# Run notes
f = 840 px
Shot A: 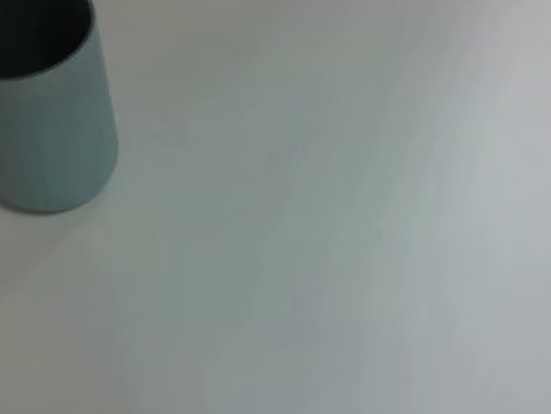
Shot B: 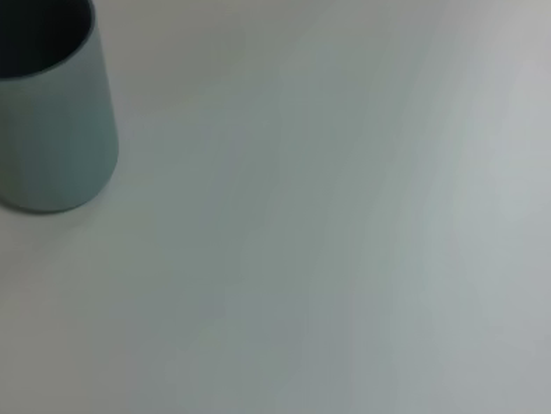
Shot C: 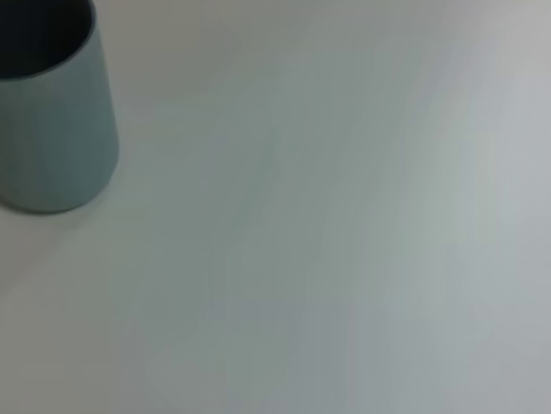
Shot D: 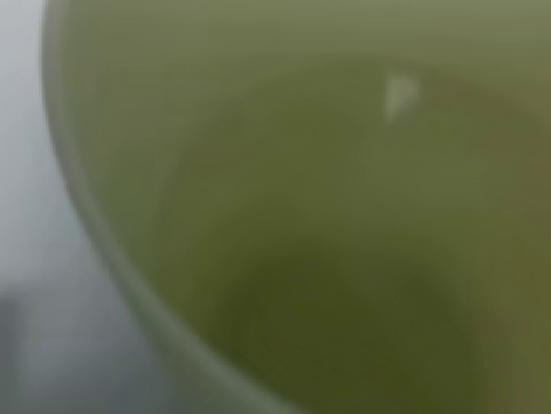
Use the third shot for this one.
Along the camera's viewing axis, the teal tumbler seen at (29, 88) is 12.4 in out.
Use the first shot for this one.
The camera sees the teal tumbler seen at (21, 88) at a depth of 12.3 in.
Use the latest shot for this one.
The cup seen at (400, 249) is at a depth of 6.2 in.
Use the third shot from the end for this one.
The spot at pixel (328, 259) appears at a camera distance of 15.1 in.
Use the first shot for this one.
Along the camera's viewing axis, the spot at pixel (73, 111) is 13.4 in out.
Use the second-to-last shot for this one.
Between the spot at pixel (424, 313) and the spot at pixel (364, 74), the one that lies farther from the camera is the spot at pixel (364, 74).
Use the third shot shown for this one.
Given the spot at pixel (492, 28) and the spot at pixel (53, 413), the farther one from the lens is the spot at pixel (492, 28).
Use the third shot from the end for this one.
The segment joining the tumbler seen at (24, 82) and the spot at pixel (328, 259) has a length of 6.1 in.
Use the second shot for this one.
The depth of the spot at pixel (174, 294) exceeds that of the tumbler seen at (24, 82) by 2.4 in.
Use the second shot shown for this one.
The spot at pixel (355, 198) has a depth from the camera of 16.0 in.
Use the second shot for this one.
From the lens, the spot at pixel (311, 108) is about 17.6 in away.
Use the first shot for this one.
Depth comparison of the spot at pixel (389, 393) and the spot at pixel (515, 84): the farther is the spot at pixel (515, 84).
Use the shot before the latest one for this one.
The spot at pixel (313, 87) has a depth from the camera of 18.0 in.
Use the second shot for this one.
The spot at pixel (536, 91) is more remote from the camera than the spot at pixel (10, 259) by 3.0 in.
